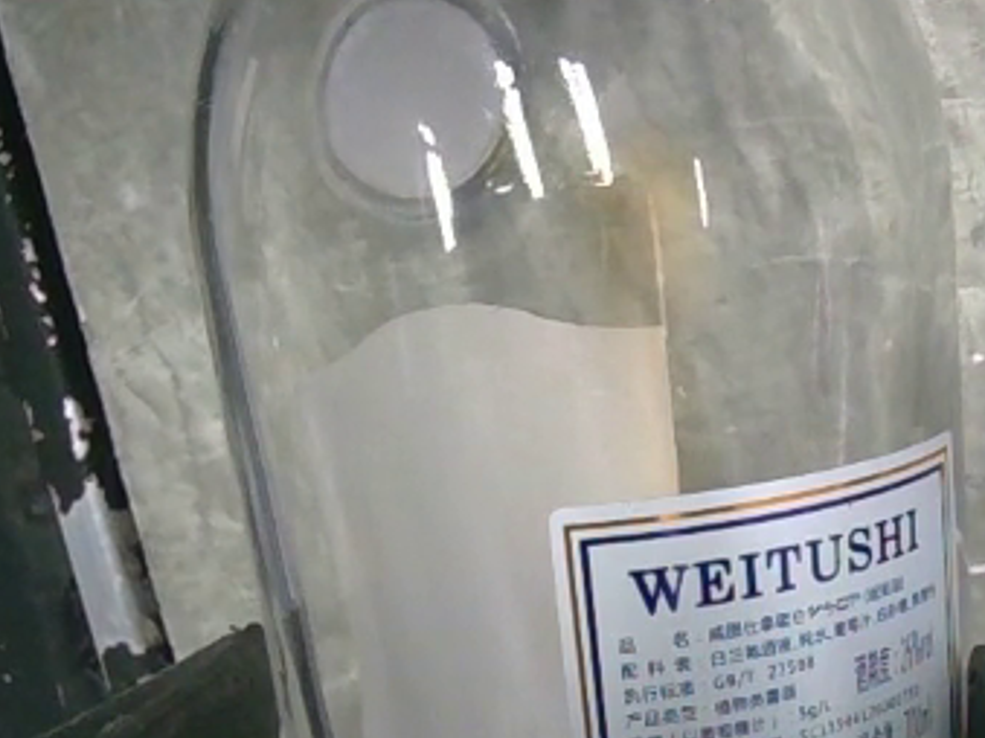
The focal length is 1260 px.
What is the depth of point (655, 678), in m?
0.12
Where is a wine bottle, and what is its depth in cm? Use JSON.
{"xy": [530, 477], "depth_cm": 11.6}
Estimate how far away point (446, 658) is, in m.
0.12
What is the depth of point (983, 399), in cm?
19.6
